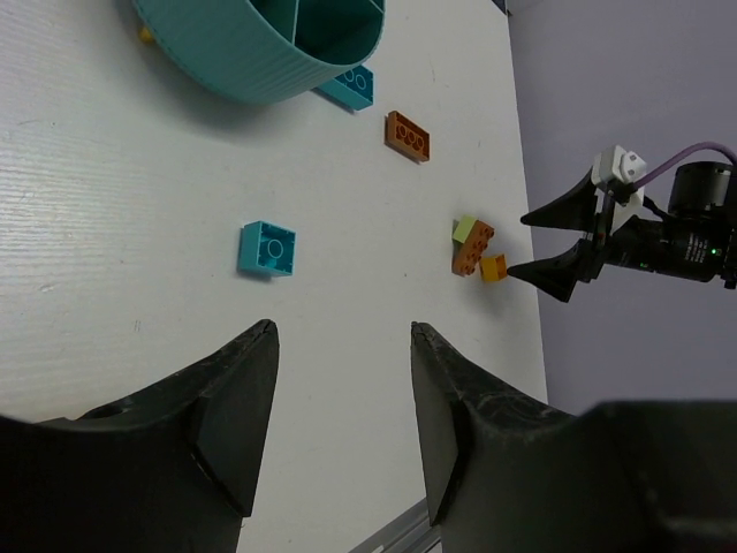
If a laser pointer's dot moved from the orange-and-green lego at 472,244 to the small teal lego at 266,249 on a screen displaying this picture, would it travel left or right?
Left
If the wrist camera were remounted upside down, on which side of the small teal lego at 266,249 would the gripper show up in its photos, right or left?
Left
